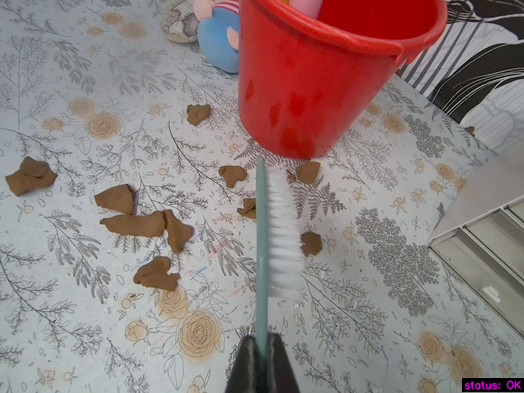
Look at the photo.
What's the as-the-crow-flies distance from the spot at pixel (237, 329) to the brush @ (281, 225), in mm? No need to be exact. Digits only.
179

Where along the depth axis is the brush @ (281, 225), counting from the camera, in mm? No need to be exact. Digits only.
118

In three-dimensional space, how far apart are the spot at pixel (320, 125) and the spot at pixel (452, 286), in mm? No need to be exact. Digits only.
251

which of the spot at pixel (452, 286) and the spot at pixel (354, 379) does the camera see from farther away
spot at pixel (452, 286)

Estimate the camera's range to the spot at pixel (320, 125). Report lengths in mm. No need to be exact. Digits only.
296

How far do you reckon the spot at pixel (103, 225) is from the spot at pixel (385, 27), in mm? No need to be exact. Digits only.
385

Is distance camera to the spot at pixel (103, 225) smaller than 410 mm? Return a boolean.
True

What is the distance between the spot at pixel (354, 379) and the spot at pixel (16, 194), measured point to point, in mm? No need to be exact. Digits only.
386

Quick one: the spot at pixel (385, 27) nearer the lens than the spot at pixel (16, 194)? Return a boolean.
False

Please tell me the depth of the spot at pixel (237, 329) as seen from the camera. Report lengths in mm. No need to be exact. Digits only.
254

